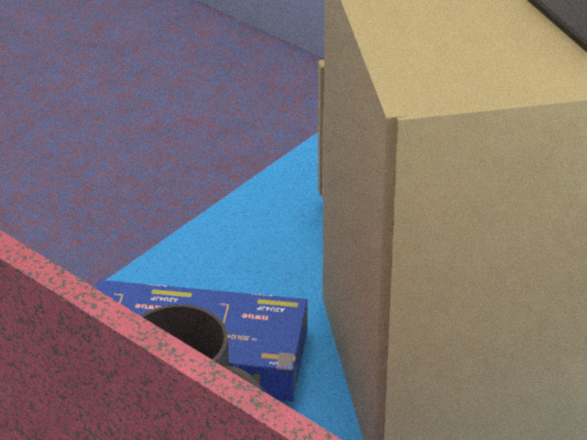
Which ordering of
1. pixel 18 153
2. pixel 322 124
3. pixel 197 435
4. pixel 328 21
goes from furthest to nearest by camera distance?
pixel 18 153, pixel 322 124, pixel 328 21, pixel 197 435

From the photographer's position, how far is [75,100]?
8.992 feet

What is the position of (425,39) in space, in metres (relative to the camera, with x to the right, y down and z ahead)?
(0.092, -0.127, 1.104)

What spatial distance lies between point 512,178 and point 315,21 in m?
1.755

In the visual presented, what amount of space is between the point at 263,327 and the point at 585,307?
0.949 feet

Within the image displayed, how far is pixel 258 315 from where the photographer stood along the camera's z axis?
1.335 meters

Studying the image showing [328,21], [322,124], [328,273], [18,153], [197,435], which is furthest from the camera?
[18,153]

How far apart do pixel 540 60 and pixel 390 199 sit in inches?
5.60

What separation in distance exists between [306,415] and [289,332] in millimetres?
72

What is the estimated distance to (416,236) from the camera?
1093 mm

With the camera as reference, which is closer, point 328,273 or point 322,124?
point 328,273

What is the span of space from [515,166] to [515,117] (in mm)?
41

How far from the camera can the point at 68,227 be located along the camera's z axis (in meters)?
2.467

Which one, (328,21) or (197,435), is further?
(328,21)

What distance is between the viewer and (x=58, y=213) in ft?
8.190

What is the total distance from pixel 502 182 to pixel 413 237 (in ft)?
0.238

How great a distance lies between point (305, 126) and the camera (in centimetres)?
267.7

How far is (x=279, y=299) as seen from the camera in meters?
1.351

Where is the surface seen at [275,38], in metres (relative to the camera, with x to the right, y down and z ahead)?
(-0.033, -0.333, 2.892)

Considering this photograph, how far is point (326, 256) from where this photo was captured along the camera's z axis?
4.455 feet

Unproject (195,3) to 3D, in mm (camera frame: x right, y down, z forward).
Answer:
(-186, -413, 2991)

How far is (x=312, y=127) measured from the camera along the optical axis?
267.3 centimetres
